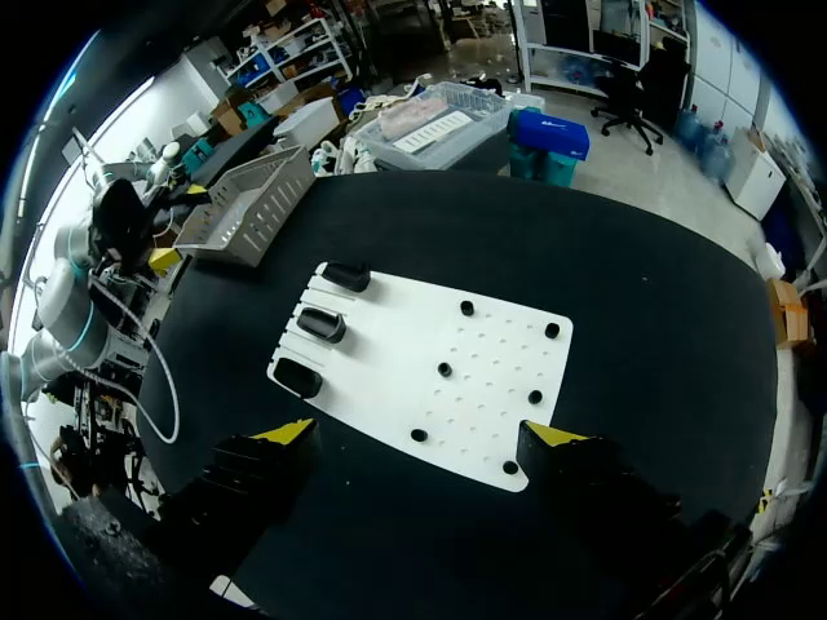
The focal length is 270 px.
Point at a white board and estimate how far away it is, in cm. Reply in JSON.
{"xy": [388, 337], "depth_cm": 26.2}
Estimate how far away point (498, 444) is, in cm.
19.9
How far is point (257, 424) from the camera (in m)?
0.273
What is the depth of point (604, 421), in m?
0.186
